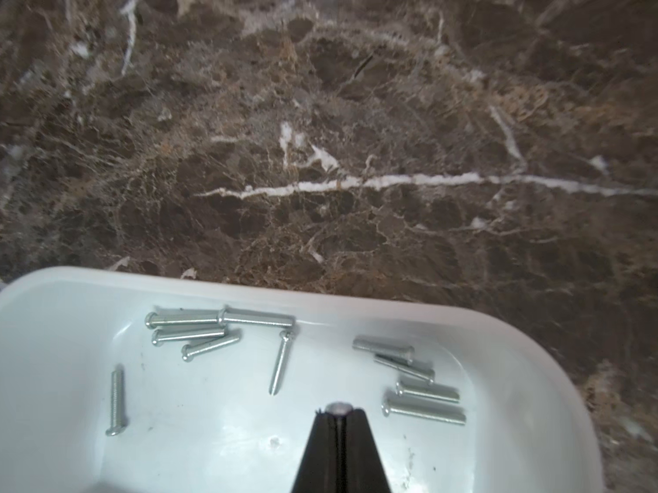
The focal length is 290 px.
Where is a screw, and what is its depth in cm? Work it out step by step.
Location: (397, 408)
Endpoints: (381, 406), (465, 422)
Span in pixels = √((465 - 381)² + (422 - 406)²) = 86 px
Physical span ≈ 4.4 cm
Depth = focal length · physical span / span in pixels = 290 · 4.4 / 86 = 14.8 cm
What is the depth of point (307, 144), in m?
0.183
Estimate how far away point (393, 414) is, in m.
0.160
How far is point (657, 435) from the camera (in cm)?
14.8
